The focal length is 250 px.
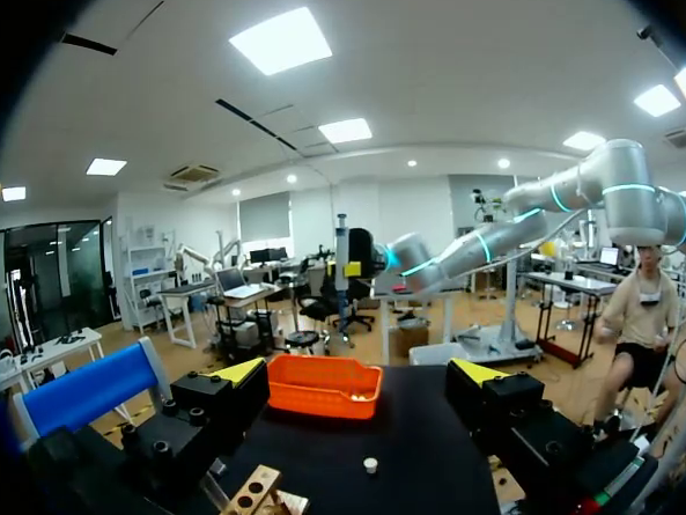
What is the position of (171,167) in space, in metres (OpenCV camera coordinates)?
(-2.689, -1.450, 2.975)

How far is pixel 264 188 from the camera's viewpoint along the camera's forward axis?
5.068m

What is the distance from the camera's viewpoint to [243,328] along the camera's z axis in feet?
8.217

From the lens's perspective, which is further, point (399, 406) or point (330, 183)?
point (330, 183)

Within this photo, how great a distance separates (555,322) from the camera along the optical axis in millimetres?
2268

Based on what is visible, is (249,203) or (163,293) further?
(249,203)

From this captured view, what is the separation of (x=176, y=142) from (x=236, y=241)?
1733 mm

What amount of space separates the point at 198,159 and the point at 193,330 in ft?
8.644

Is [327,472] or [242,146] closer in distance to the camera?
[327,472]

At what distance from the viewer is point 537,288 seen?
12.798 feet

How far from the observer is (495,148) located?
3086 mm

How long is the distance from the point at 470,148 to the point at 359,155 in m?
1.784

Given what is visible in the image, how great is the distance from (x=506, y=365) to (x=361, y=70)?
2.874m

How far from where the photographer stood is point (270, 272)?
214.70 inches

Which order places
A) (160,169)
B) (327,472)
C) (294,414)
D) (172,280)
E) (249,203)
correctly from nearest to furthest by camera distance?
(327,472) → (294,414) → (160,169) → (172,280) → (249,203)

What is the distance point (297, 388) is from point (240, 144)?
130.31 inches

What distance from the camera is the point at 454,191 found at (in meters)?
4.896

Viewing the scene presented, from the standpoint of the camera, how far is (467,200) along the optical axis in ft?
15.878

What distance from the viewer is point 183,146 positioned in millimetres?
2465

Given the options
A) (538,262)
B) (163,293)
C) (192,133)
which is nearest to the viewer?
(192,133)

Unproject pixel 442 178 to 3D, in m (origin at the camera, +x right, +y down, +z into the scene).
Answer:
(2.174, -1.772, 4.935)

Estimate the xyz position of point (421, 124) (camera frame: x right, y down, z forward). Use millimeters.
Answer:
(995, -1754, 2751)

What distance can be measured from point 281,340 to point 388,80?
308.5cm
